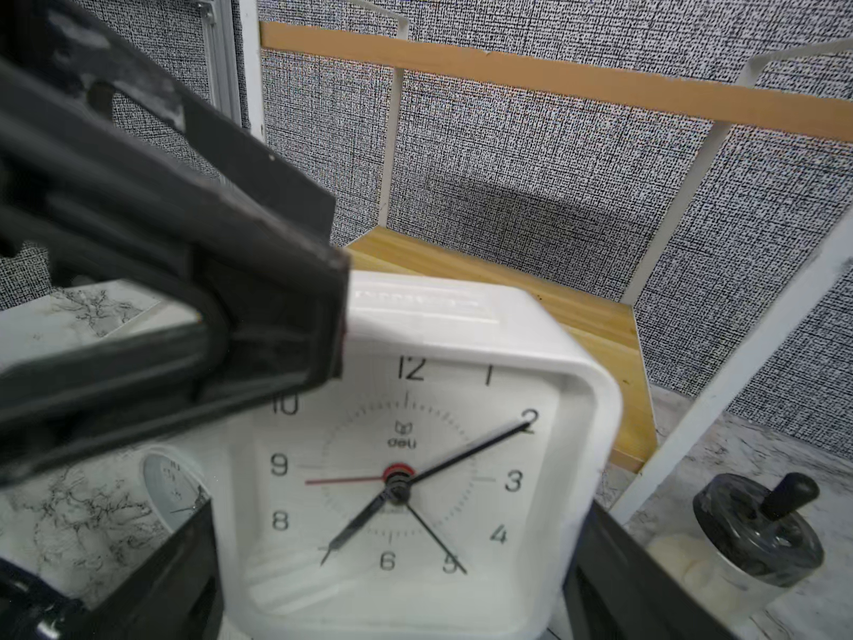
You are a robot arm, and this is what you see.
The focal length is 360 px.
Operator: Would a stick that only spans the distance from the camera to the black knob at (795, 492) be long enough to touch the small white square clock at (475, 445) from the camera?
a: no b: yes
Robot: b: yes
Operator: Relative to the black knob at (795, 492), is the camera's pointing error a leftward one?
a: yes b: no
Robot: a: yes
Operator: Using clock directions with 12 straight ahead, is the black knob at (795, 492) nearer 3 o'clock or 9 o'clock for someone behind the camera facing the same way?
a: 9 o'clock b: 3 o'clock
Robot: b: 3 o'clock
